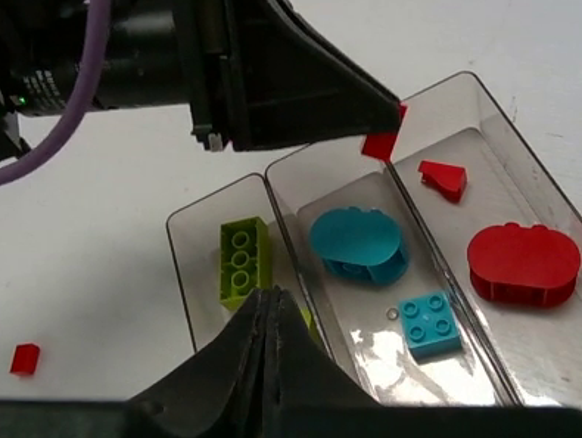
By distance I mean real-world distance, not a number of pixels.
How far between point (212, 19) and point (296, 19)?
4.3cm

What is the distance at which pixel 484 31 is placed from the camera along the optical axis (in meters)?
0.478

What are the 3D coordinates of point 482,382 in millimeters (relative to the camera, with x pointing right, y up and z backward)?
(116, -99, -344)

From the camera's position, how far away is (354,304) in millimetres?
398

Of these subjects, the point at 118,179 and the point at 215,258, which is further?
the point at 118,179

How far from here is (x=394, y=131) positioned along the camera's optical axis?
303 millimetres

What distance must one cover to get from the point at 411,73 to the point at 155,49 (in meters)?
0.263

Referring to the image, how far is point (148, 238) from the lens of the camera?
1.620 ft

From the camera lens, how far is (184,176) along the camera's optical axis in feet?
1.686

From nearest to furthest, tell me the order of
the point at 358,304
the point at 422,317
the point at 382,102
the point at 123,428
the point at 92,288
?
the point at 123,428
the point at 382,102
the point at 422,317
the point at 358,304
the point at 92,288

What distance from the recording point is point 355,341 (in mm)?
384

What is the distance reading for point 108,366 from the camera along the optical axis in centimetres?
44.3

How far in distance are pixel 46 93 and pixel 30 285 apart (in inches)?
10.69

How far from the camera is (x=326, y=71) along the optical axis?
288 millimetres

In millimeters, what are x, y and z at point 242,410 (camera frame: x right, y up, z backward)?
(-6, -25, -75)

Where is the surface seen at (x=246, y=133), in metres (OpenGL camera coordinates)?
(-0.022, 0.043, -0.292)

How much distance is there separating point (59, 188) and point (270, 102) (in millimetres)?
348

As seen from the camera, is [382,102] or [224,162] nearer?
[382,102]

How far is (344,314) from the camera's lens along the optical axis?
39.7 centimetres

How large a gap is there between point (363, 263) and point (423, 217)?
0.068 metres

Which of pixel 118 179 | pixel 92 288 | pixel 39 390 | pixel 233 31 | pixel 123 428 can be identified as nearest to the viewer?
pixel 123 428

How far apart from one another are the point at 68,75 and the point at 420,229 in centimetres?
24.6

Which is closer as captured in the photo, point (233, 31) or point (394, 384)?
point (233, 31)
